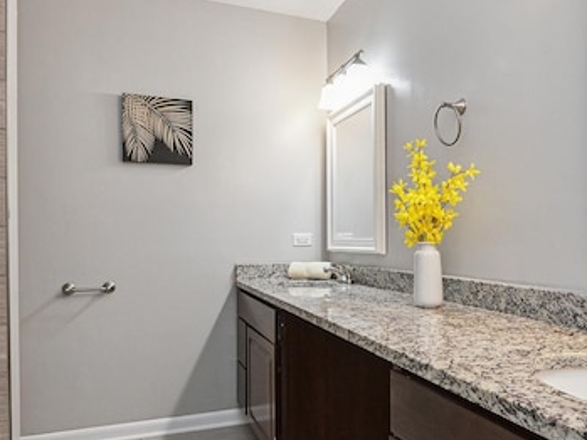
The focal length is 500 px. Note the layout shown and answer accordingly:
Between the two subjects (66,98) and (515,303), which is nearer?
(515,303)

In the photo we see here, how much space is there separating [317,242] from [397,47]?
1.28 m

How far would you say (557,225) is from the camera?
135 cm

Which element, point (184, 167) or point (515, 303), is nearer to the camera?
point (515, 303)

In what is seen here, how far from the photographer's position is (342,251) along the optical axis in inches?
109

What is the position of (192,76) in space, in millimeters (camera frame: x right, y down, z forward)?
(-550, -806, 2867)

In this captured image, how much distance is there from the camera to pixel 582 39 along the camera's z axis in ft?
4.12

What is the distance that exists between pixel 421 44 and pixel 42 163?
193 cm

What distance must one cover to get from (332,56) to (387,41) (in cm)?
73

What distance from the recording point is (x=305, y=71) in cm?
307

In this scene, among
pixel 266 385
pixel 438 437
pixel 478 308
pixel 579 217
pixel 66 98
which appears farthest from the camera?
pixel 66 98

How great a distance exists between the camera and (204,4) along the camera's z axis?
114 inches

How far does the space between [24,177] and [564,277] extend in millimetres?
2470

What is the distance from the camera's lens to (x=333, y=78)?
278cm

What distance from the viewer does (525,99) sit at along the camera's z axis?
147 cm

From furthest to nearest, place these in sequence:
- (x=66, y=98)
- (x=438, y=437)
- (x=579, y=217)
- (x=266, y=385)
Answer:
(x=66, y=98) > (x=266, y=385) > (x=579, y=217) > (x=438, y=437)

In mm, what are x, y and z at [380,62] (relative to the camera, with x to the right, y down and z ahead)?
(438, -775, 2418)

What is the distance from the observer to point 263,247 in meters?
2.97

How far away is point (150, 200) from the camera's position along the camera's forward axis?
110 inches

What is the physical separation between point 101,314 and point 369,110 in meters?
1.74

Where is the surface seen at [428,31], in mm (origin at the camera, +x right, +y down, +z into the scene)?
(558, -778, 1996)

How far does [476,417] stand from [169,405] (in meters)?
2.33

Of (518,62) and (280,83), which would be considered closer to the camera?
(518,62)
